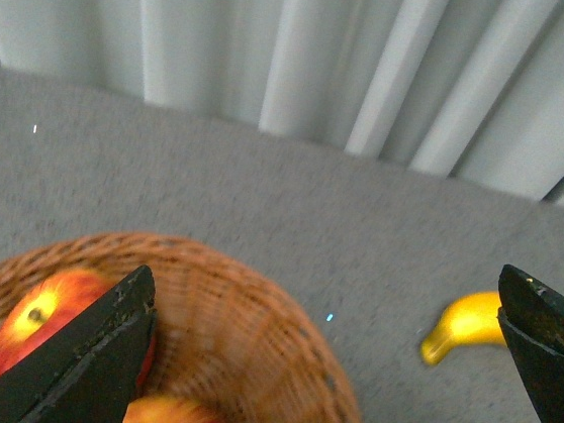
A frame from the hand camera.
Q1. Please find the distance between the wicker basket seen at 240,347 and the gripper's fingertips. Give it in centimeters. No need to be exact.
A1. 16cm

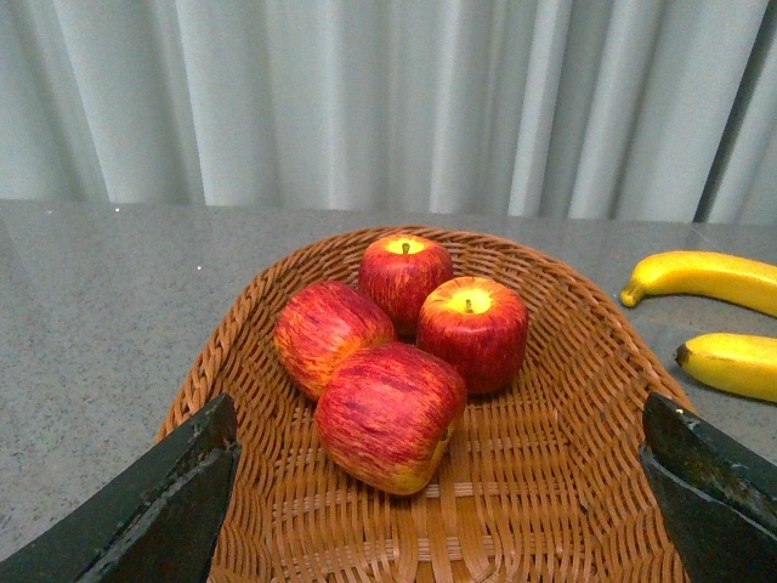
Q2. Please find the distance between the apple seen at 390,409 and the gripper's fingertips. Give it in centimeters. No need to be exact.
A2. 12cm

